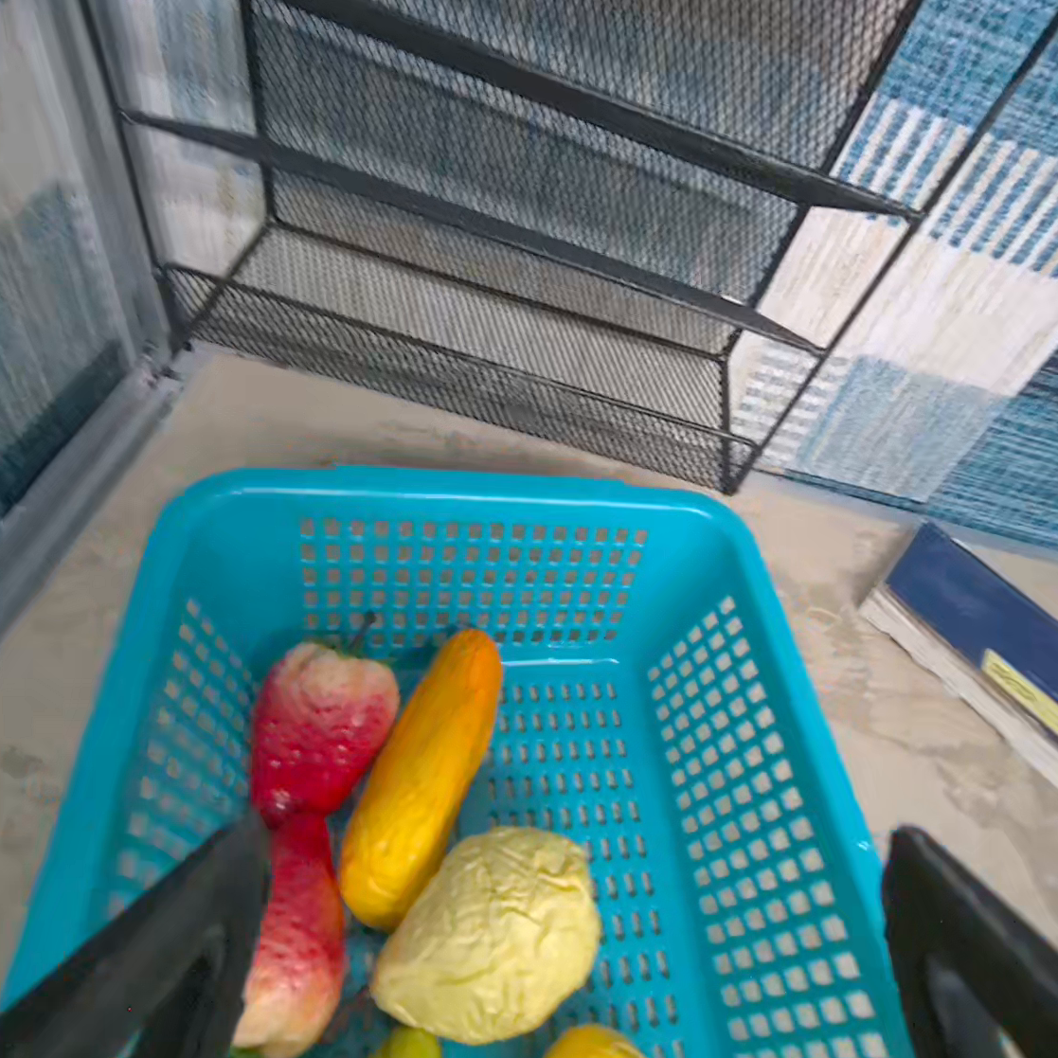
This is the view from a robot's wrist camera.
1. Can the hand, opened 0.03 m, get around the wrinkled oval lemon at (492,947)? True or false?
False.
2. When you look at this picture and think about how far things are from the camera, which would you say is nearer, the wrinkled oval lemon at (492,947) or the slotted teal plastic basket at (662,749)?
The wrinkled oval lemon.
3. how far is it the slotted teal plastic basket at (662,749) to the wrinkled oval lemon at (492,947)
0.139 m.
